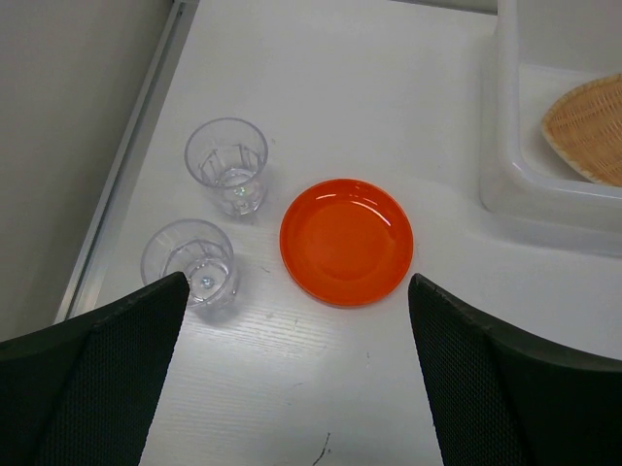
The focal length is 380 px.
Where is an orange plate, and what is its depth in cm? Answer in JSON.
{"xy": [346, 233], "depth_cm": 44.5}
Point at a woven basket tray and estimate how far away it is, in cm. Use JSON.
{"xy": [581, 126], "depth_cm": 49.7}
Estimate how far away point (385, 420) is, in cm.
38.3
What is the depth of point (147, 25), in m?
0.556
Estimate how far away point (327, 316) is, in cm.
41.5
